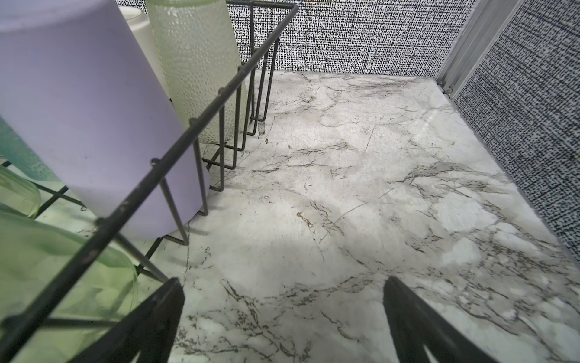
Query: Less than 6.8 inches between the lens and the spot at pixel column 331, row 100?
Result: no
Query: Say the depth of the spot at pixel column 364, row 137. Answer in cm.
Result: 26.6 centimetres
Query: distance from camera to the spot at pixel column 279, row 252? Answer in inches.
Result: 6.9 inches
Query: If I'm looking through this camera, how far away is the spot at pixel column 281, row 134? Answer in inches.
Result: 10.5 inches
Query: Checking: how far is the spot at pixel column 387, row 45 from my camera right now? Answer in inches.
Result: 14.7 inches
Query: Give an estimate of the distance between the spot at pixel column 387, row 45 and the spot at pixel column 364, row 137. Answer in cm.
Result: 22.5 centimetres
